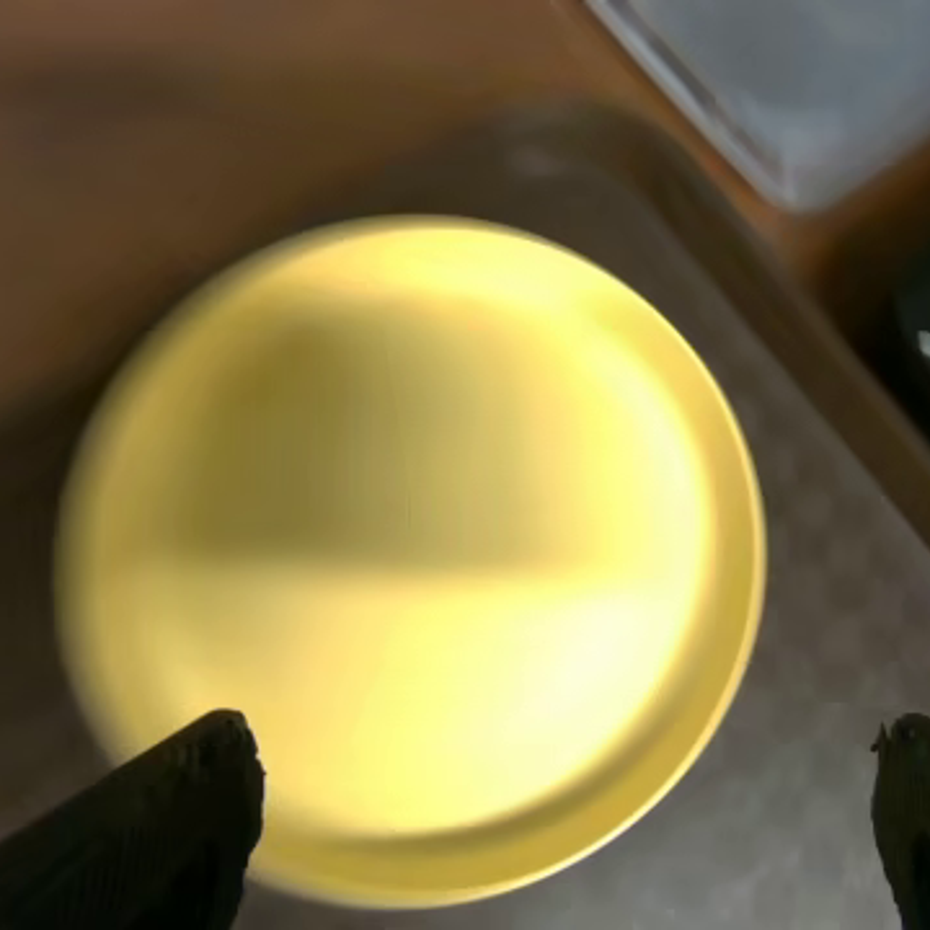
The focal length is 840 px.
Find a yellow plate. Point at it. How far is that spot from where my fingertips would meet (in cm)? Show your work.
Where the fingertips would meet: pixel (548, 763), depth ≈ 9.5 cm
Yellow plate: pixel (409, 546), depth ≈ 24.5 cm
Ahead = object depth - fingertip depth = 24.5 - 9.5 = 15.0 cm
Right of the fingertips ≈ -4.2 cm
Down from the fingertips ≈ -1.0 cm
Distance = √(ahead² + right² + down²) = √(15.0² + (-4.2)² + (-1.0)²) = 15.6 cm
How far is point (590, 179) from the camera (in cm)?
28.1
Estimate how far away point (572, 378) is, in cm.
25.8
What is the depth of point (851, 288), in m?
0.28
